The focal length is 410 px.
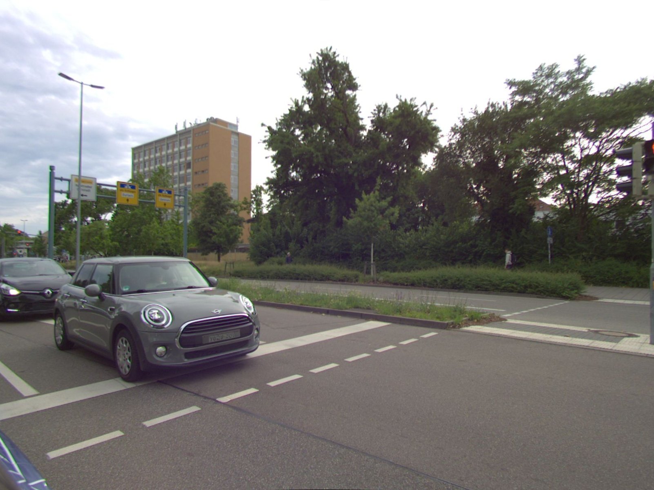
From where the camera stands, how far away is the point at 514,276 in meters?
17.2

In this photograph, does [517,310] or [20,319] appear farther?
[517,310]

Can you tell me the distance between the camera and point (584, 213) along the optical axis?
25.0 metres

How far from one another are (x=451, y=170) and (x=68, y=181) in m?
27.4

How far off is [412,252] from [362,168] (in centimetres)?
721

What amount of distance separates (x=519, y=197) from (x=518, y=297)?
10.0 meters

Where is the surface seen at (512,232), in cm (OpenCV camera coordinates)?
(1203, -75, 2643)

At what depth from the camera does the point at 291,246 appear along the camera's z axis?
4311cm

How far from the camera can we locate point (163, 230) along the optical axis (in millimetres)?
61840

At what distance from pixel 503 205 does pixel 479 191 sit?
70.6 inches

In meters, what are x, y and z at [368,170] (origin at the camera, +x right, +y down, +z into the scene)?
(3.08, -5.41, 30.61)

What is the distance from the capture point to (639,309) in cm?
1182

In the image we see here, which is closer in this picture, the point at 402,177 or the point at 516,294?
the point at 516,294

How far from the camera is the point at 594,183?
24.3 metres

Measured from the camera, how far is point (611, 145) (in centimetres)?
2280

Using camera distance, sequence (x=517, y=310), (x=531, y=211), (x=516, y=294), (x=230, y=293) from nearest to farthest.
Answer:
1. (x=230, y=293)
2. (x=517, y=310)
3. (x=516, y=294)
4. (x=531, y=211)

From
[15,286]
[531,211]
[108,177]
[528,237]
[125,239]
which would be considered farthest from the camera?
[125,239]

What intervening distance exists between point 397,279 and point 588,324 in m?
12.9

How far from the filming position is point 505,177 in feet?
86.7

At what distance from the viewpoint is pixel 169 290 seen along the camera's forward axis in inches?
214

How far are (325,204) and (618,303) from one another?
78.3 ft

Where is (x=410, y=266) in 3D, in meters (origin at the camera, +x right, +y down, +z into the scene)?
(5.67, 1.41, 27.76)

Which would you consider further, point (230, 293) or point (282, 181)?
point (282, 181)
